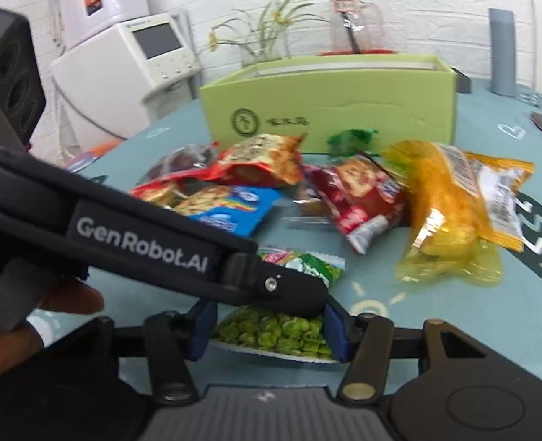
Out of the grey cylinder near (502, 53) and the white appliance near (125, 71), which is closer in?
1: the white appliance 2: the grey cylinder
Answer:
2
Out of point (233, 193) and point (203, 183), which is closer in?
1: point (203, 183) 2: point (233, 193)
Answer:
2
Out of point (89, 76) and point (284, 258), which is closer in?
1: point (89, 76) 2: point (284, 258)
Answer:
2
Out of point (272, 126) and point (156, 276), which is closer in?
1: point (156, 276) 2: point (272, 126)
Answer:
1
Find the distance between point (243, 233) and the camera.
1: 7.9 cm 2: 21.9 cm 3: 13.2 cm
Answer:
2
